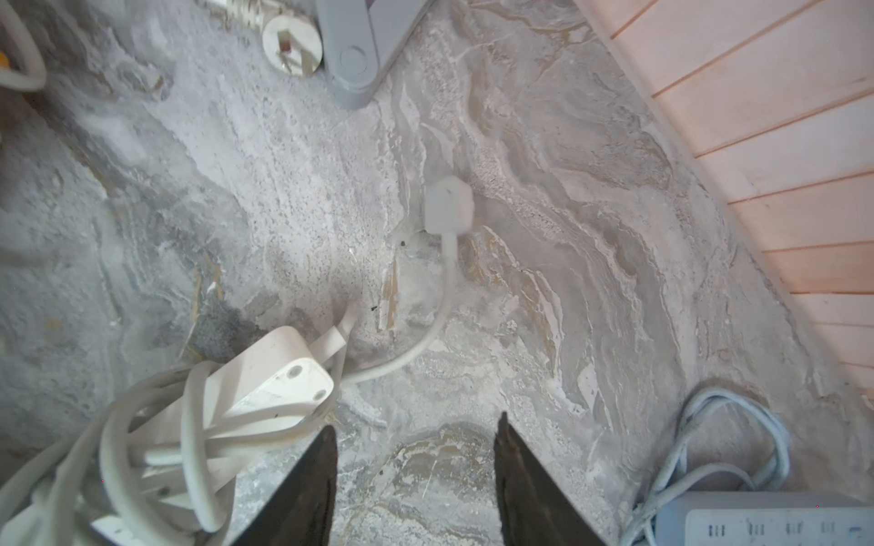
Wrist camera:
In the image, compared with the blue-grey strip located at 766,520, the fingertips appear higher.
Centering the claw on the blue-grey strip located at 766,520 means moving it 0.285 m to the right and 0.198 m down.
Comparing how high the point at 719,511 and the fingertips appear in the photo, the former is lower.
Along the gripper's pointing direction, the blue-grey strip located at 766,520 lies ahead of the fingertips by 0.079 m.
